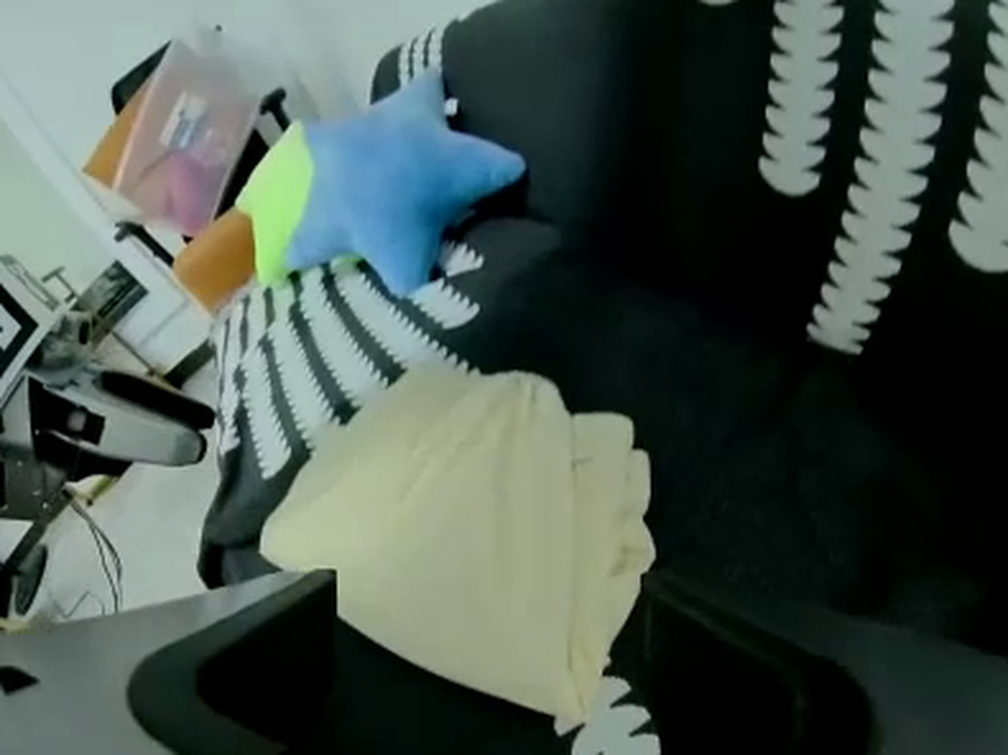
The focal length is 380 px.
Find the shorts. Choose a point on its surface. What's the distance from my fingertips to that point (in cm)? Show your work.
Where the fingertips would meet: pixel (460, 568), depth: about 10.7 cm
Shorts: pixel (465, 529), depth: about 22.6 cm
Ahead = object depth - fingertip depth = 22.6 - 10.7 = 11.9 cm
Right of the fingertips: about -0.4 cm
Down from the fingertips: about 3.4 cm
Distance = sqrt(ahead^2 + right^2 + down^2) = sqrt(11.9^2 + (-0.4)^2 + 3.4^2) = 12.4 cm
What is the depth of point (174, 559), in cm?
92.0
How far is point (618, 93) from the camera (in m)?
0.28
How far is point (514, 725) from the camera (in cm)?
17.1
